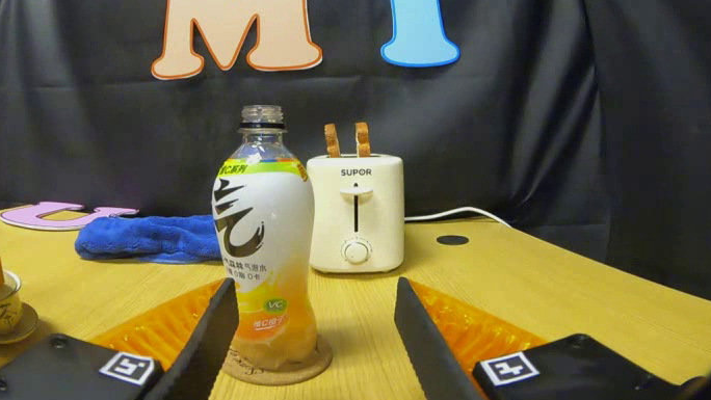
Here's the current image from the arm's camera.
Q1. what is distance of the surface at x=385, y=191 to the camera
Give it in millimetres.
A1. Approximately 443 millimetres.

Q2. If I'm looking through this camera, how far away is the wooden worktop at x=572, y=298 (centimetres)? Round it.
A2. It's roughly 32 centimetres from the lens.

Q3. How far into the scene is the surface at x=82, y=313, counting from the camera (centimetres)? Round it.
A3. 25 centimetres from the camera.

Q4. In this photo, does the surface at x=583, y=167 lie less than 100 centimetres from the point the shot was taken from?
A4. Yes.

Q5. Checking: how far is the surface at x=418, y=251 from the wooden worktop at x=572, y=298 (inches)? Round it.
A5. About 11 inches, straight-line.

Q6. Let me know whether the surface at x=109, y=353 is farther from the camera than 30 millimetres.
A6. Yes.

